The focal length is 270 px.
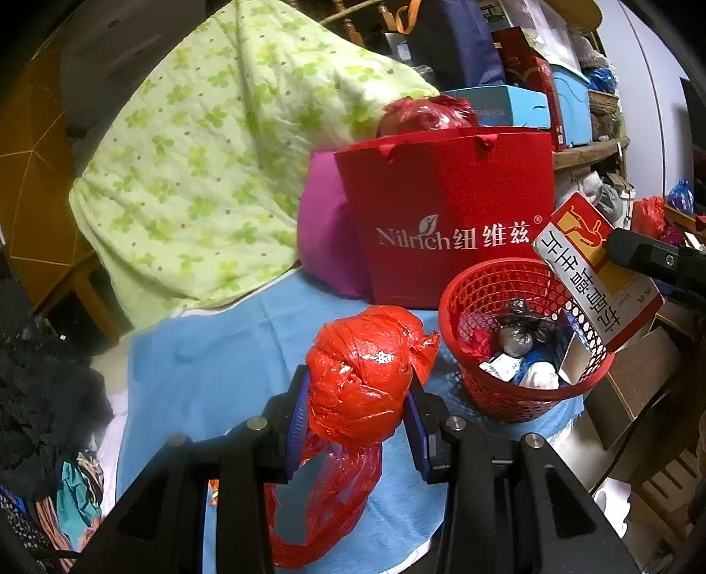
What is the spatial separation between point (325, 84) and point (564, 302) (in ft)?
2.542

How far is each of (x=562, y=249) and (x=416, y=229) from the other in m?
0.291

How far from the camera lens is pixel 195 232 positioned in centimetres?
91.3

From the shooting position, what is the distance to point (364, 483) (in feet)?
0.386

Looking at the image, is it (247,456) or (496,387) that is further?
(496,387)

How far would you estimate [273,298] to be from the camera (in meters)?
0.763

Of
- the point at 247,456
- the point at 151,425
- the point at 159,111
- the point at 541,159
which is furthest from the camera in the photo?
the point at 159,111

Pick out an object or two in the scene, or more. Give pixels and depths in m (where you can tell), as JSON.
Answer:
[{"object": "red paper gift bag", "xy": [455, 221], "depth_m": 0.352}, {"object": "green clover quilt", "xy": [212, 168], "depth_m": 0.871}, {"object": "crumpled red plastic bag", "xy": [366, 375], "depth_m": 0.105}, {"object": "red mesh basket", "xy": [494, 389]}, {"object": "purple cushion", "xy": [322, 230], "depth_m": 0.601}]

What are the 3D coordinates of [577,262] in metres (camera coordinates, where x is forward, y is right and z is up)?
(0.108, 0.121, 0.022)

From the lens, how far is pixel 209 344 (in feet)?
2.178

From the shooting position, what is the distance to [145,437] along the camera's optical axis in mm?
436

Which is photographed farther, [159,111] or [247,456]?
[159,111]

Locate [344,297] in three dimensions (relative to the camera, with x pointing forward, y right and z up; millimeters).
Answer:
(650, -18, 13)

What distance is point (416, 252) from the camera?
1.391 ft

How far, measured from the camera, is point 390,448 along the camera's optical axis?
31.9 centimetres

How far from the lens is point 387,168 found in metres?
0.341

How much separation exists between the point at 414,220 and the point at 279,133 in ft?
2.111

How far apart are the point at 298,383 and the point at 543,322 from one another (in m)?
0.359
